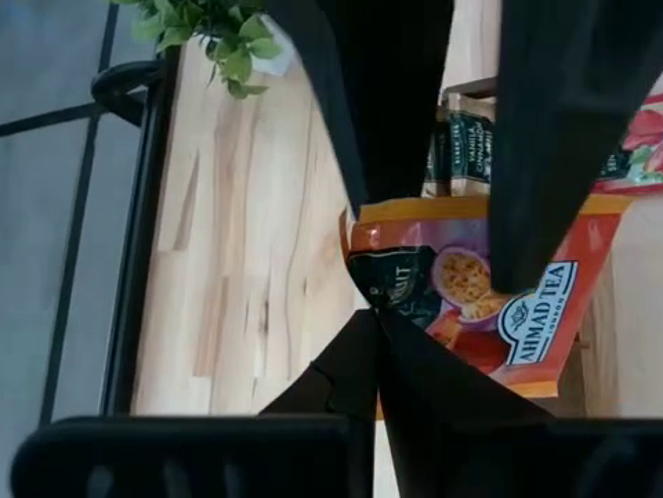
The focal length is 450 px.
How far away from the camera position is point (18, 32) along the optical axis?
2.44 m

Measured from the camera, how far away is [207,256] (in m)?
0.42

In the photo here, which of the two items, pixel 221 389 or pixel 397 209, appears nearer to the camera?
pixel 397 209

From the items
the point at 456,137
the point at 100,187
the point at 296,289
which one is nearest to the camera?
the point at 456,137

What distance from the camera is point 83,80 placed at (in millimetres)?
2062

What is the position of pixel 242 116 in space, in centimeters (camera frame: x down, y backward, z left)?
(-12.9, -44.0, 8.7)

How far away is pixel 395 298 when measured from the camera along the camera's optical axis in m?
0.11

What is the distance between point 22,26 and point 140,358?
2810 millimetres

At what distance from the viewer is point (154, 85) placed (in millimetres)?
480

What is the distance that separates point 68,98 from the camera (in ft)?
6.86

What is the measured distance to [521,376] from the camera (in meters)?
0.12

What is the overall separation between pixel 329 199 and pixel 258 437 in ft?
1.14

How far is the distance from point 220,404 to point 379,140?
0.34 meters

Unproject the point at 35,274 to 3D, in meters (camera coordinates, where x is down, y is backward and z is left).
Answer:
(0.109, -1.914, 1.264)

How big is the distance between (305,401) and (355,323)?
3.6 centimetres

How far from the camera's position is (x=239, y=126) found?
0.44 metres

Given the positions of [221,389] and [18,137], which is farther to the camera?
[18,137]

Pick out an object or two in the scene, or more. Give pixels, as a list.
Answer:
- orange tea sachet [488, 299]
